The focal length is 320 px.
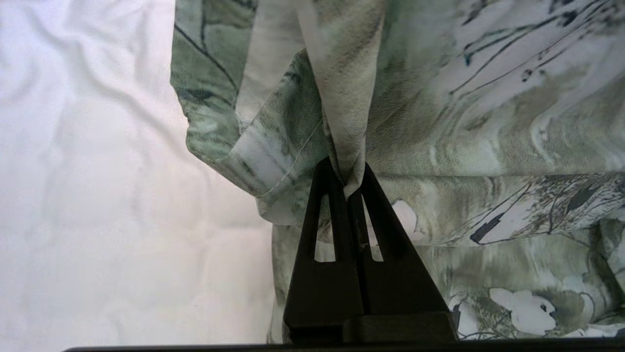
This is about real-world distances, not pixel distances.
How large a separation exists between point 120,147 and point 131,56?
10.8 centimetres

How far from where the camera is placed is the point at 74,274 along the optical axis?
0.254 m

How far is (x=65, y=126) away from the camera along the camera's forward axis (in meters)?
0.296

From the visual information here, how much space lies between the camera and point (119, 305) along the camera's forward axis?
0.254 metres

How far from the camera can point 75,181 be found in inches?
11.05

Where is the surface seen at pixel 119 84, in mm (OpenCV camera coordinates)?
(-195, -98, 325)

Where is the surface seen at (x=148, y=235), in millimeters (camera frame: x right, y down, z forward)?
(-143, 49, 280)

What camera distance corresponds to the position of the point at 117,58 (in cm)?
33.4

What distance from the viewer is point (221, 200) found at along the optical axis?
0.311 metres

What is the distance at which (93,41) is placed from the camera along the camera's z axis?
33.3 cm

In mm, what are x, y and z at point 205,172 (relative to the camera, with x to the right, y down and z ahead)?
(-105, -7, 316)

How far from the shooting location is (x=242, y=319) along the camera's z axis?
273 mm

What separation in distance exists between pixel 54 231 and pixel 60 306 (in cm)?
6.1

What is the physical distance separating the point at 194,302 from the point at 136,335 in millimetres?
47

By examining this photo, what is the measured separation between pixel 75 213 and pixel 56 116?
99 mm

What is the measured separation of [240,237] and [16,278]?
170 millimetres

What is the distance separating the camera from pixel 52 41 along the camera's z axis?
0.320 metres

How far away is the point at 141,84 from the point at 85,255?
0.583 ft
